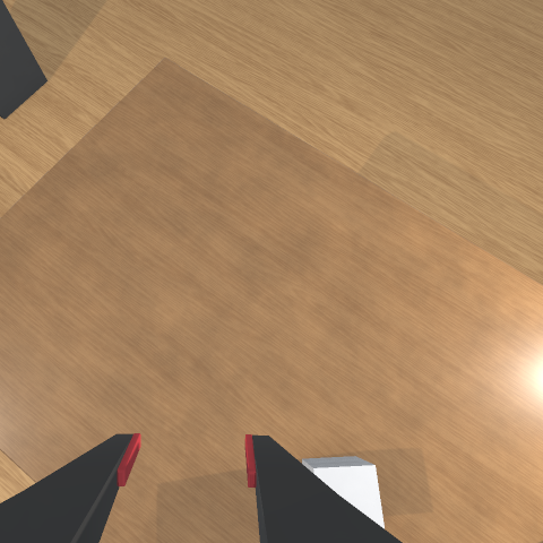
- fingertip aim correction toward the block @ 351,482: 12 cm right and 16 cm down
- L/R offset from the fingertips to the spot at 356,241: 17 cm right
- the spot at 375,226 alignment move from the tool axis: 19 cm right and 6 cm up
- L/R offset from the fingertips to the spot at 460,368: 27 cm right
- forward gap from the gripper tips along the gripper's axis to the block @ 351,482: 21 cm
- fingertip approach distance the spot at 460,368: 31 cm
